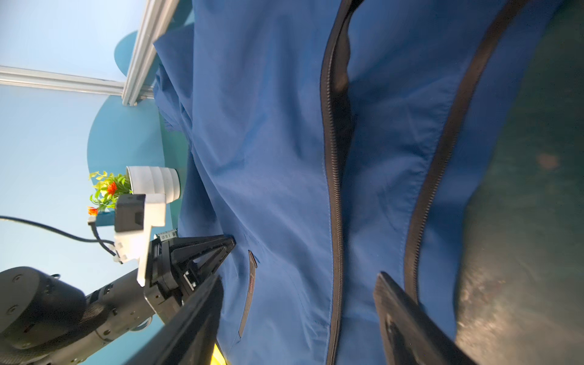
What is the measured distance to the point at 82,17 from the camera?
404mm

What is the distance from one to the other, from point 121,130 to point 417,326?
90.4cm

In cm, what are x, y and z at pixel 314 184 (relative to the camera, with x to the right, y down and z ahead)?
(1.5, 0.9, 14.0)

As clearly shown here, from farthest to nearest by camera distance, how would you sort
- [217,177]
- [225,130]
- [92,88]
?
[92,88] > [217,177] > [225,130]

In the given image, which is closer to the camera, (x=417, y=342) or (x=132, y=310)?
(x=417, y=342)

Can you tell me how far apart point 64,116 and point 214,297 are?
85.6 cm

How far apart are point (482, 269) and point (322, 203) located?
0.355 ft

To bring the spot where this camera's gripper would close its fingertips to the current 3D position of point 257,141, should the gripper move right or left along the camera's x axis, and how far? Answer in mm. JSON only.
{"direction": "left", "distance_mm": 25}

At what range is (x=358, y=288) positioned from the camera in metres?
0.168

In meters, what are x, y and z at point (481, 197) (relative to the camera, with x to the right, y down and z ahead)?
(0.118, 0.016, 0.128)

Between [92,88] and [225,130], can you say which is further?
[92,88]

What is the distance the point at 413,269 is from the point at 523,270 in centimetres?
5.7

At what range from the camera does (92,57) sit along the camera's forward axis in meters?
0.532

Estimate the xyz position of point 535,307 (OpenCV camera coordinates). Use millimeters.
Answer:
(138, 74, 116)

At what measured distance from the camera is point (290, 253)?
18.5 cm

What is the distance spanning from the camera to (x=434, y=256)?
0.429ft

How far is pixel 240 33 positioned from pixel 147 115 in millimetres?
792

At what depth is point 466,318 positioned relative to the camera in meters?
0.140

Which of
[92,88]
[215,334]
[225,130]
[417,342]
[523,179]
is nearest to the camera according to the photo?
[417,342]

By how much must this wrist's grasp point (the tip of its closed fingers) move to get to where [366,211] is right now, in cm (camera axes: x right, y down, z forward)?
(5.5, -2.2, 5.5)

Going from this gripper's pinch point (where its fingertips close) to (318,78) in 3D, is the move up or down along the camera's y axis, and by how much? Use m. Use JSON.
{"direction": "up", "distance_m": 0.099}

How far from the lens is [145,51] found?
1.442 ft

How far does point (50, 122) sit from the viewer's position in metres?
0.593

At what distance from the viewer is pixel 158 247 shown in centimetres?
26.4

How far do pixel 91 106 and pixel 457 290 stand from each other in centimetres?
94.7

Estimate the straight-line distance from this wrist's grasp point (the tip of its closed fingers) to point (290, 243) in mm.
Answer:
88

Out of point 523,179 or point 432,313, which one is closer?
point 523,179
